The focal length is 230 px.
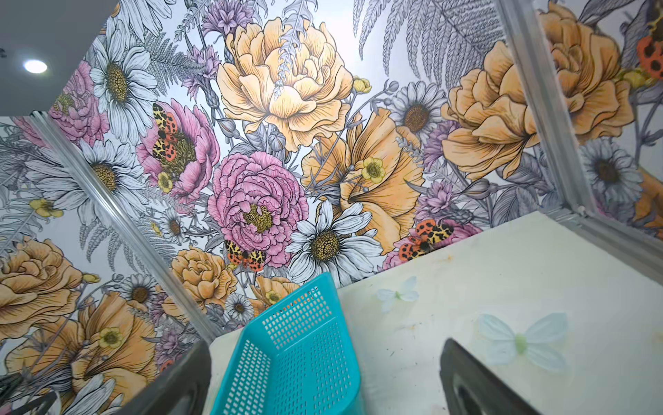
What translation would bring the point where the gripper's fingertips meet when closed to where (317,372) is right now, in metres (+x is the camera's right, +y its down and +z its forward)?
(-0.014, 0.239, 0.377)

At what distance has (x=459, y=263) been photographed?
0.51 m

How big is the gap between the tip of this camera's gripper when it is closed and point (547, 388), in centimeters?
33.2

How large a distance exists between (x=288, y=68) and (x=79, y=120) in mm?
740

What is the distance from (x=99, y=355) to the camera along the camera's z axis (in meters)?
0.67

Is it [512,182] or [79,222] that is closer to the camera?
[512,182]

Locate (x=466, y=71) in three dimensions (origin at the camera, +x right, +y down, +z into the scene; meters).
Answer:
(0.293, -0.287, 0.480)

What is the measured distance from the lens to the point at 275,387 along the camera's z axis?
1.664 feet

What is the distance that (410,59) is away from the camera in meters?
0.50

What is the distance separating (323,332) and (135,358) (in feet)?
2.11

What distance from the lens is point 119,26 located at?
2.061 feet

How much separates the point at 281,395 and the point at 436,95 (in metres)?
0.68

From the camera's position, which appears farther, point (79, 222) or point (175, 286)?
point (175, 286)

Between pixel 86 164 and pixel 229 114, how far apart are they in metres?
0.60

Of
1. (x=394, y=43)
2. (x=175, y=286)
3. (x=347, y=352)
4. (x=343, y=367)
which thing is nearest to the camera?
(x=347, y=352)

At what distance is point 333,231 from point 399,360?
0.36m

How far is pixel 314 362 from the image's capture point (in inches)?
19.75

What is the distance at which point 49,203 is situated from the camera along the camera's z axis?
718 mm

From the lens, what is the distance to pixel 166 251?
34.63 inches

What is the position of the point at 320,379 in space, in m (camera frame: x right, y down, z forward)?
(-0.009, 0.290, 0.454)

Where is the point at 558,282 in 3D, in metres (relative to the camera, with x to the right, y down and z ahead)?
(0.360, 0.089, 0.357)

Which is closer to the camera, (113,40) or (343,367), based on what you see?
(343,367)

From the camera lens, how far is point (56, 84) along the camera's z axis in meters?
0.74

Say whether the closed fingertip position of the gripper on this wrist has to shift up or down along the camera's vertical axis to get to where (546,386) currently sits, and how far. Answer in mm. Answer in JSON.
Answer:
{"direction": "down", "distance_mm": 127}

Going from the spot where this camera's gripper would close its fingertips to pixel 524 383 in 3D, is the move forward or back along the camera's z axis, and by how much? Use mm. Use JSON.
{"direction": "forward", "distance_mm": 184}

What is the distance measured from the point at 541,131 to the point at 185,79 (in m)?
0.86

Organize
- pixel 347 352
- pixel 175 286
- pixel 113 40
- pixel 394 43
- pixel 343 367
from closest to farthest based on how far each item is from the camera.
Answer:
pixel 347 352 < pixel 343 367 < pixel 394 43 < pixel 113 40 < pixel 175 286
